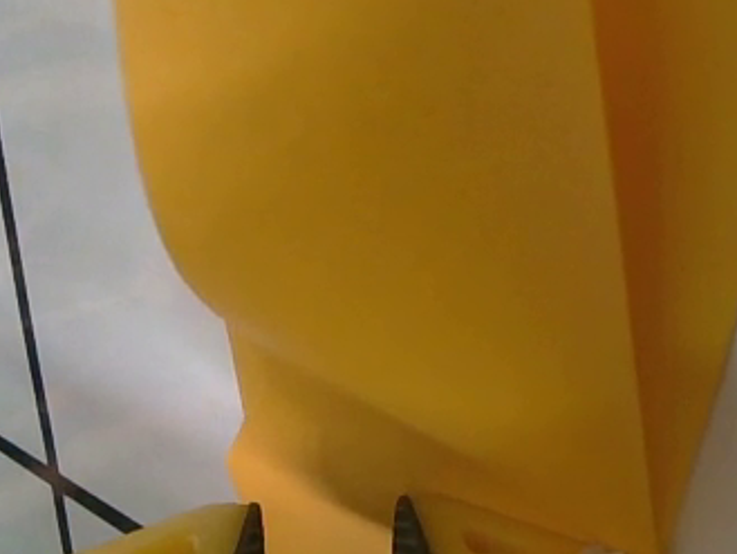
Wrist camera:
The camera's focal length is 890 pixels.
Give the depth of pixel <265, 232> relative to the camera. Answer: Estimated at 8.5 centimetres.
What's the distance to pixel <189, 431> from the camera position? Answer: Its depth is about 12.2 centimetres.
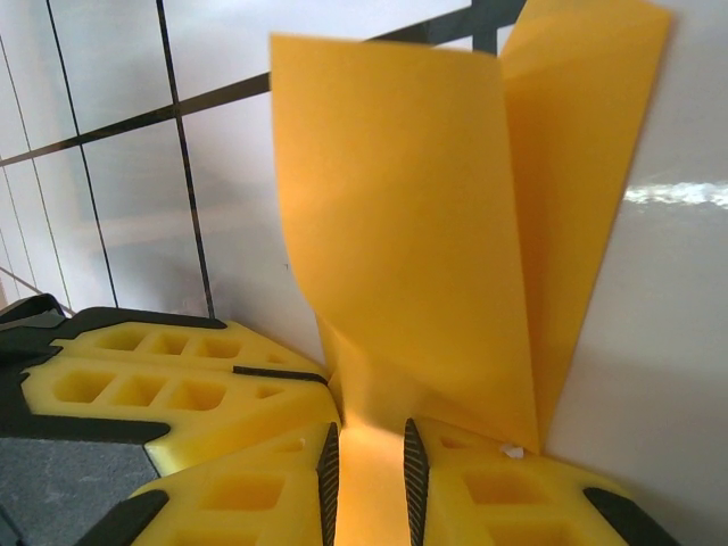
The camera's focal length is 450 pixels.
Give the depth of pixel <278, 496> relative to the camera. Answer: Estimated at 6.4 centimetres.
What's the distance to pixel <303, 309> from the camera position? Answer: Its depth is about 11.1 centimetres.
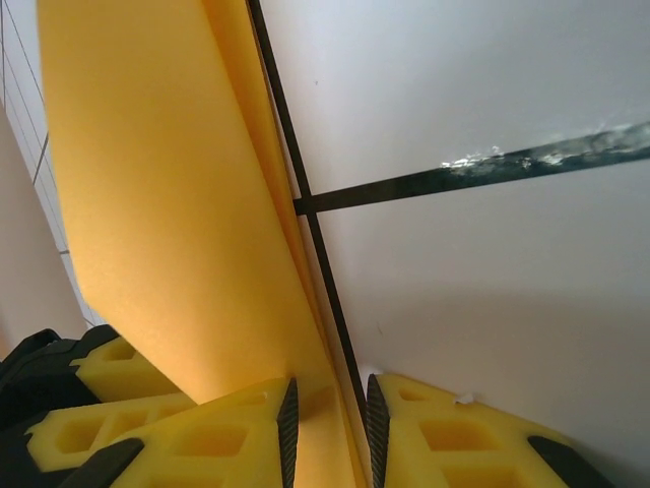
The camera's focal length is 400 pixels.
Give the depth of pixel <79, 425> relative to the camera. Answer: Estimated at 10.3 centimetres.
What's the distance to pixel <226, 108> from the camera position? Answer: Its depth is about 8.5 centimetres.
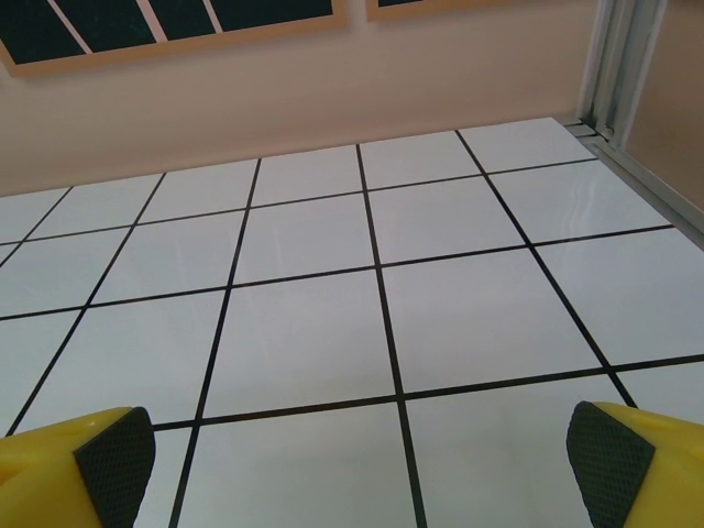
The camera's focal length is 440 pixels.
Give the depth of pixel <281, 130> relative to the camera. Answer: Estimated at 46.0 centimetres.
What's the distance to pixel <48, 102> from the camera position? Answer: Its depth is about 43.3 centimetres.
